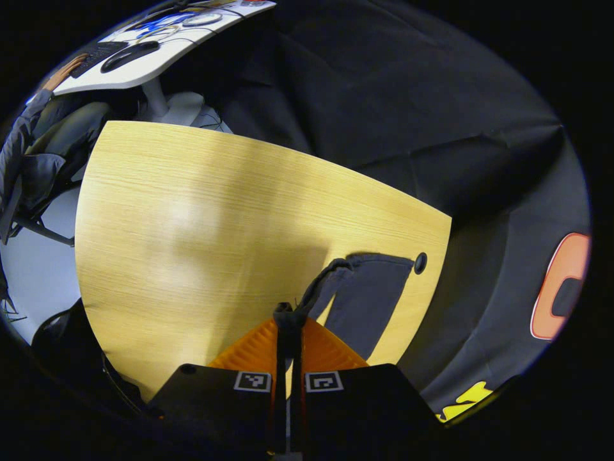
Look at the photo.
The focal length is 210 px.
Between the light wooden table at x=193, y=237 and the spot at x=437, y=116, which is at greater depth?
The spot at x=437, y=116.
distance camera the dark grey denim jeans at x=362, y=301
(in millimeters)
349 millimetres.
Camera distance of the spot at x=274, y=377 (millimeters)?
67 millimetres.
If you measured from the camera, how much farther would the spot at x=302, y=86 be than the spot at x=194, y=183 (millimeters)?
328 millimetres.
